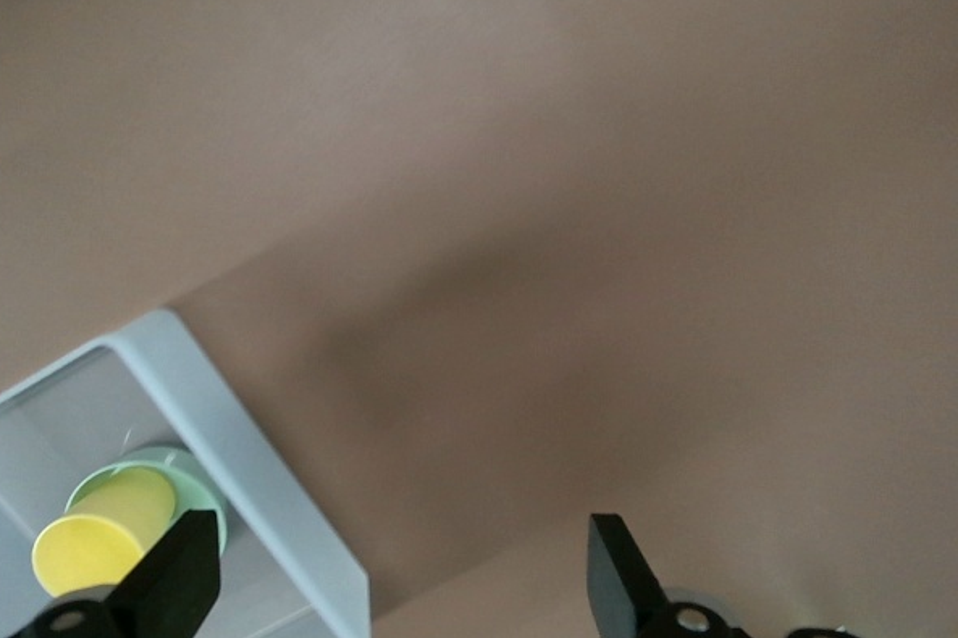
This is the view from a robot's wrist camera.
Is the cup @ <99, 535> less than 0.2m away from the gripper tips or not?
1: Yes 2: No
2

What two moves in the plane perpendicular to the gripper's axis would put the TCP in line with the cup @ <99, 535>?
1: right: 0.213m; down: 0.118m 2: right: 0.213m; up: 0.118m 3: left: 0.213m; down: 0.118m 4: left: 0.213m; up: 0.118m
3

